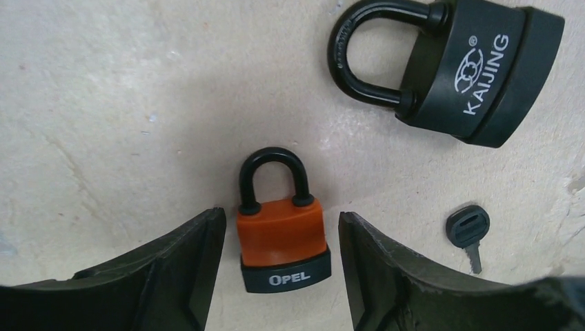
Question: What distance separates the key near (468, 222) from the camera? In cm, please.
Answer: Approximately 17.8 cm.

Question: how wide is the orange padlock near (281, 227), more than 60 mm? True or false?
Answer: False

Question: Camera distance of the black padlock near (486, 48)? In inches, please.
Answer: Around 4.4 in.

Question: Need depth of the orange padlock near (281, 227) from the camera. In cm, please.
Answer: Approximately 13.8 cm.

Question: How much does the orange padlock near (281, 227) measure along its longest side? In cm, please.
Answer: Maybe 7.1 cm.

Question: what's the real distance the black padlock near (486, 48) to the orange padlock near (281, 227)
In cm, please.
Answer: It's about 11.2 cm.

